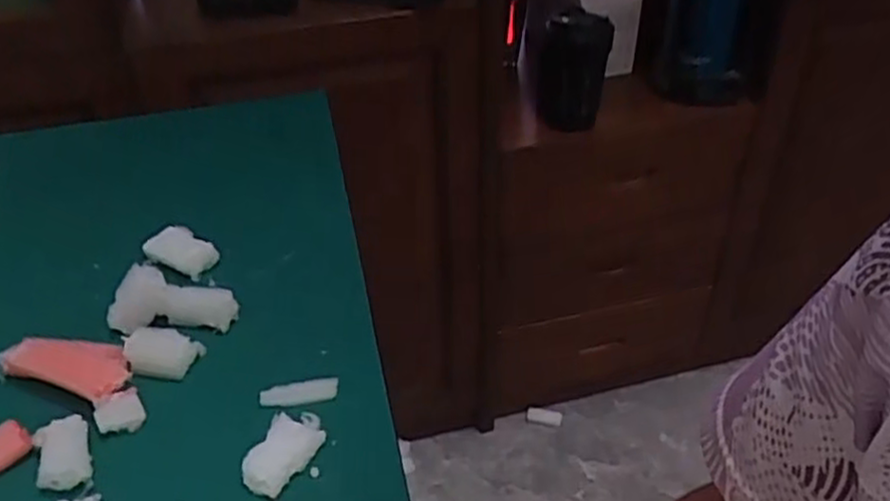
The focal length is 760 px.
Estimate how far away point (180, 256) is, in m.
0.60
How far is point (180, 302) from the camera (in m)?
0.54
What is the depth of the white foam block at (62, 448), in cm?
45.3
